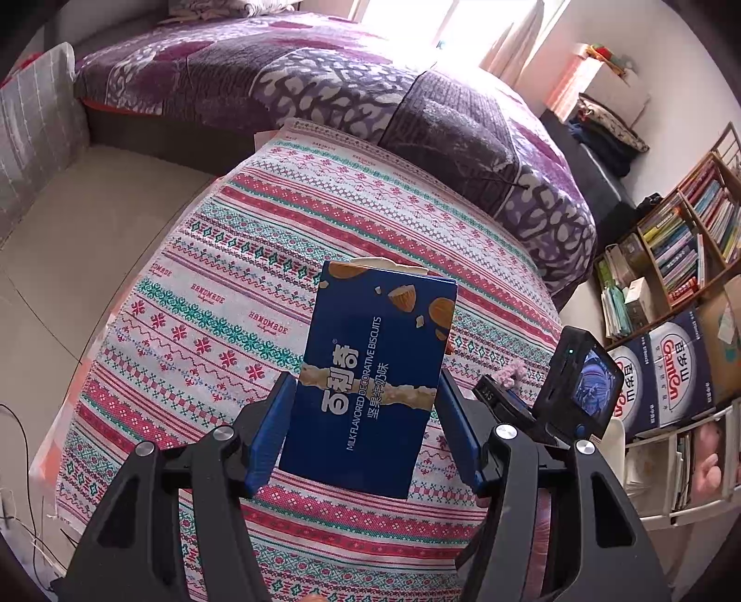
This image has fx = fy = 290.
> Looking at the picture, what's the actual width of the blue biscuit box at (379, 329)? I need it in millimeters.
52 millimeters
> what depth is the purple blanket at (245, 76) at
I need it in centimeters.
39.4 centimeters
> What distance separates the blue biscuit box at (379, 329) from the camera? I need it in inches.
4.3 inches
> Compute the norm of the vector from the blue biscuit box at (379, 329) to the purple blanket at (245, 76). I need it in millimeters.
602 millimeters
